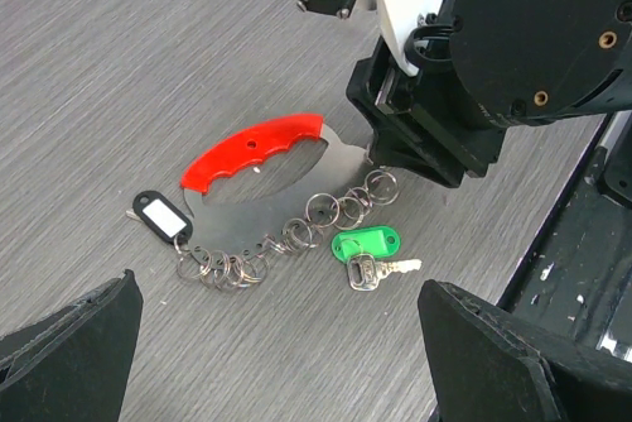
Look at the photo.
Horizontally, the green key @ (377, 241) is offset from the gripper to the right.
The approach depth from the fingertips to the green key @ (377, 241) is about 13 centimetres.
